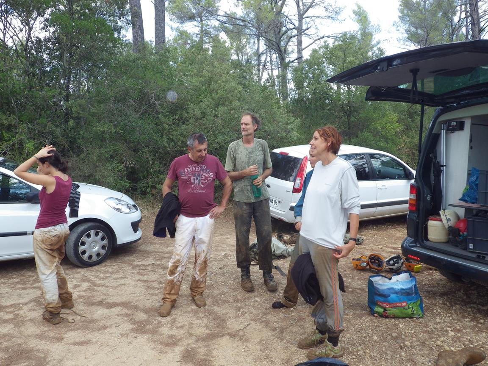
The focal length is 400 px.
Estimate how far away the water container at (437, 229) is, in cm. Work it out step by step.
Edge pixels: (437, 216), (437, 243)
Actual size ≈ 29.1 cm
Size in pixels = 243 − 216 = 27 px
Distance = focal length × actual size ÷ size in pixels = 400 × 29.1 ÷ 27 = 431.1 cm
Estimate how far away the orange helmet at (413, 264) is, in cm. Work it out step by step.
Edge pixels: (403, 263), (421, 268)
Actual size ≈ 24.1 cm
Size in pixels = √((421 − 403)² + (268 − 263)²) = 19 px
Distance = focal length × actual size ÷ size in pixels = 400 × 24.1 ÷ 19 = 507.4 cm
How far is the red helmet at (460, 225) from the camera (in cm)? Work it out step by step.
Edge pixels: (462, 218), (462, 233)
Actual size ≈ 16.2 cm
Size in pixels = 233 − 218 = 15 px
Distance = focal length × actual size ÷ size in pixels = 400 × 16.2 ÷ 15 = 432.0 cm
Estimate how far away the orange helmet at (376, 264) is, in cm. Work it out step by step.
Edge pixels: (376, 253), (376, 272)
Actual size ≈ 25.5 cm
Size in pixels = 272 − 253 = 19 px
Distance = focal length × actual size ÷ size in pixels = 400 × 25.5 ÷ 19 = 536.8 cm
